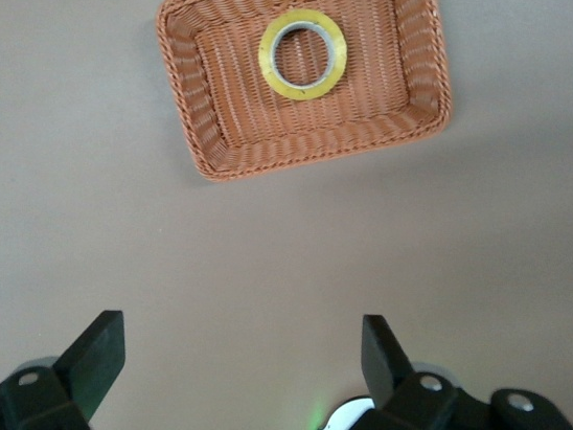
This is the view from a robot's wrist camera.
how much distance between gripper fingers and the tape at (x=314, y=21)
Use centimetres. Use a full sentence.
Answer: The straight-line distance between the gripper tips and the tape is 43.5 cm.
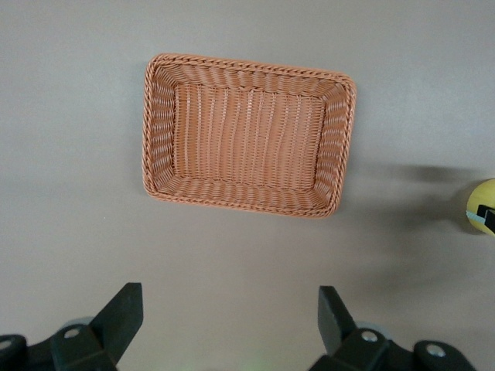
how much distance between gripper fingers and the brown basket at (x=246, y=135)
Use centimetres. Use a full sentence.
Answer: The straight-line distance between the gripper tips and the brown basket is 42.4 cm.
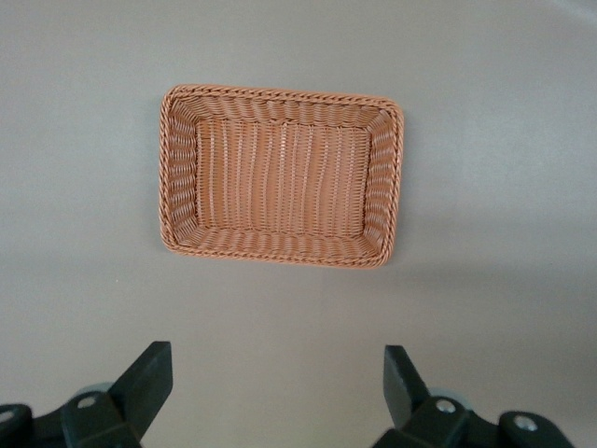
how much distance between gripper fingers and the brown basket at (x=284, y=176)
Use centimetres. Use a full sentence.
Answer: The straight-line distance between the gripper tips and the brown basket is 43.6 cm.
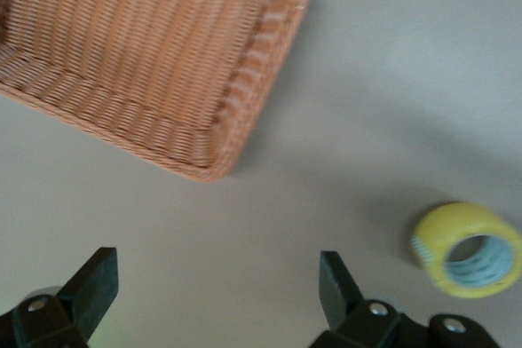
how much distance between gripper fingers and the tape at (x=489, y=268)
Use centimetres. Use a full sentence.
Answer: The straight-line distance between the gripper tips and the tape is 43.9 cm.
